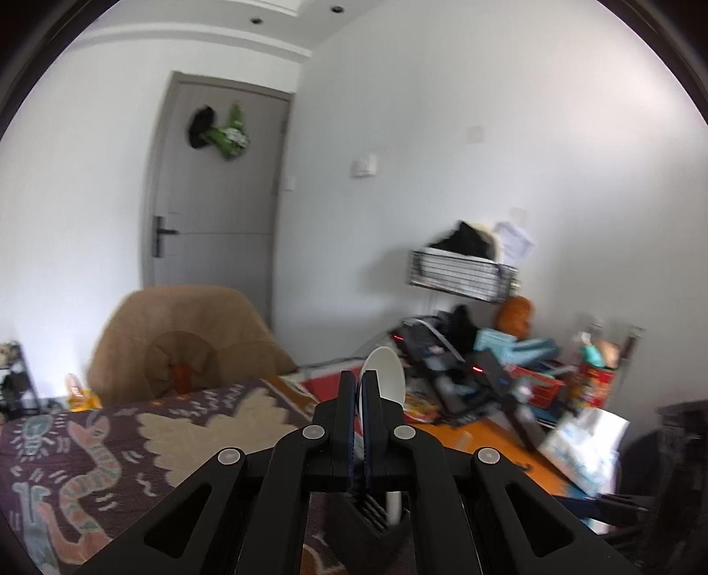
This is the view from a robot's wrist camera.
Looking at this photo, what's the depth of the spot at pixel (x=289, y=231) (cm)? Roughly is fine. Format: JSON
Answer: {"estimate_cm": 148}
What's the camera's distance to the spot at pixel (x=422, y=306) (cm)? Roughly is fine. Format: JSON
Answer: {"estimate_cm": 85}
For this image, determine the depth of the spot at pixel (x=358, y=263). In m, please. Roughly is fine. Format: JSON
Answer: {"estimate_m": 1.06}
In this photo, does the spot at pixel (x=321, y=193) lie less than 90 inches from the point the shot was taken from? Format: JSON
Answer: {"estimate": true}
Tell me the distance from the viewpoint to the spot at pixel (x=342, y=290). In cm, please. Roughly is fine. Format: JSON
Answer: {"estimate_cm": 115}
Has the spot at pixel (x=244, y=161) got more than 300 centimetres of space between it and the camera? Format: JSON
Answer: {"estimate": false}
